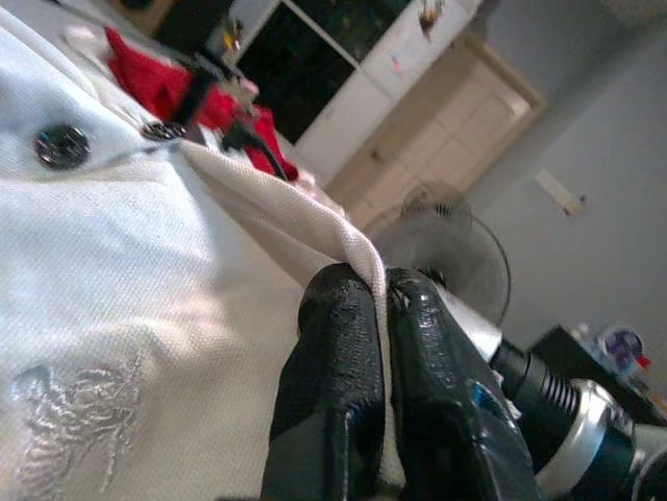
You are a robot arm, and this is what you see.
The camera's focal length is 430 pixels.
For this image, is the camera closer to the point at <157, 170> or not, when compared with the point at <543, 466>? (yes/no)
yes

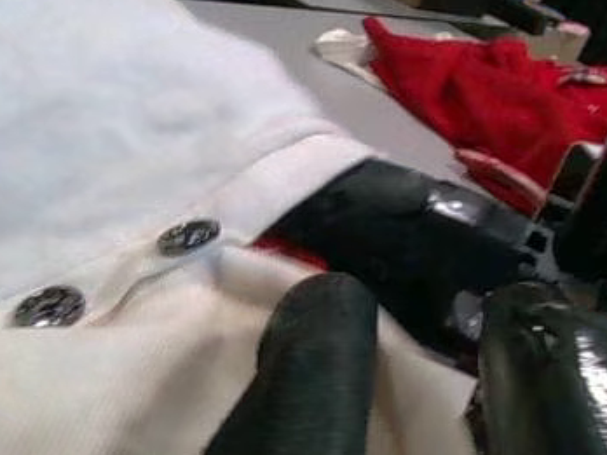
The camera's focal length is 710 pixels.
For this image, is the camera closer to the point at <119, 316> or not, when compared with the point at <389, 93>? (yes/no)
yes

